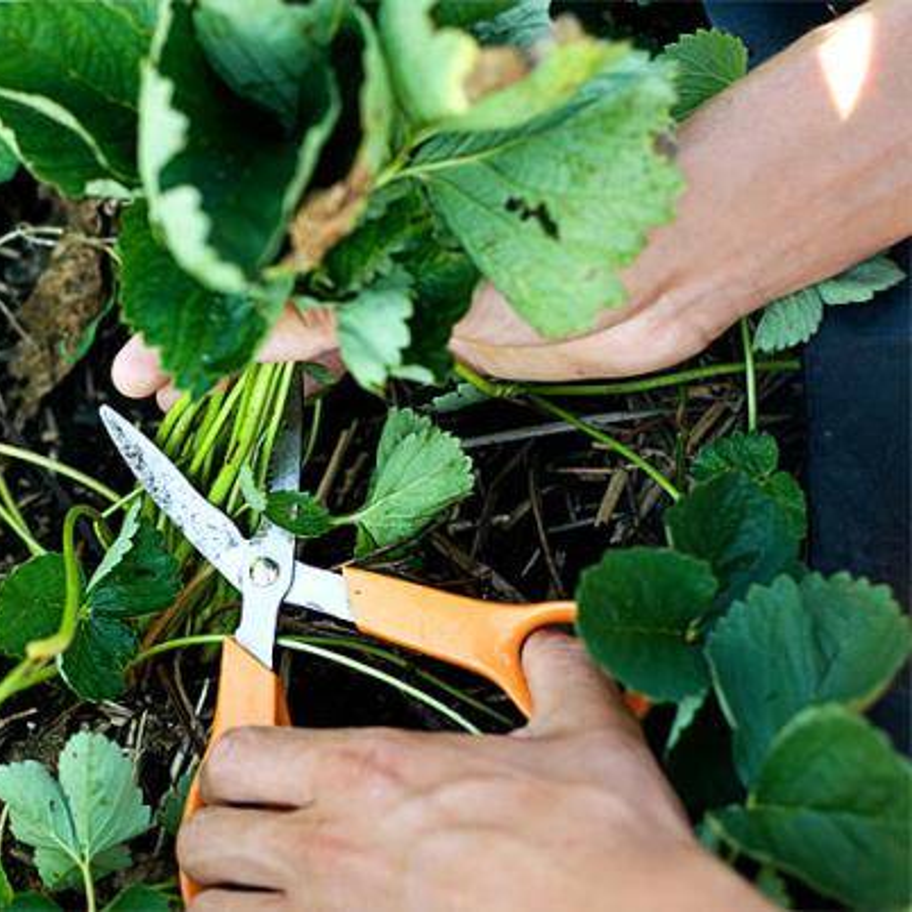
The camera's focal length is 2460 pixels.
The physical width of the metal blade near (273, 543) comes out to 1.4 cm.
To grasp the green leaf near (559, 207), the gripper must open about 6.9 cm.
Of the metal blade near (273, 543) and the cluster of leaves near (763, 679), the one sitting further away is the metal blade.
